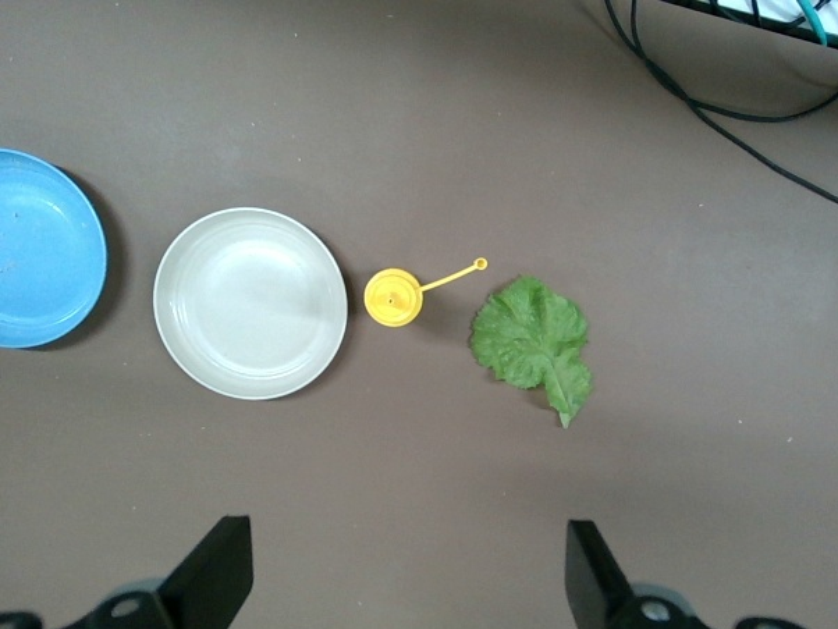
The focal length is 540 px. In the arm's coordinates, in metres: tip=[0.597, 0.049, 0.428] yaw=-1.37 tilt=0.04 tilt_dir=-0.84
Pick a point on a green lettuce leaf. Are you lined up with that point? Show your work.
Green lettuce leaf: at (531, 333)
Spot straight below the gripper: (423, 352)
Gap right in the image ~ 0.116 m
Gap up in the image ~ 0.020 m
Image right, in the arm's axes = (cos(yaw), sin(yaw)) = (cos(-1.37), sin(-1.37)) = (0.199, -0.980)
Image up, in the arm's axes = (-sin(yaw), cos(yaw)) = (0.980, 0.199)
Move = gap right * image right + gap up * image up = 0.116 * (0.199, -0.980) + 0.020 * (0.980, 0.199) = (0.043, -0.110) m
New position = tip + move = (0.597, 0.049) + (0.043, -0.110) = (0.640, -0.061) m
Length of the move = sqrt(0.043**2 + (-0.110)**2) = 0.118 m
Lined up (within 0.02 m)? 0.118 >= 0.02, so no
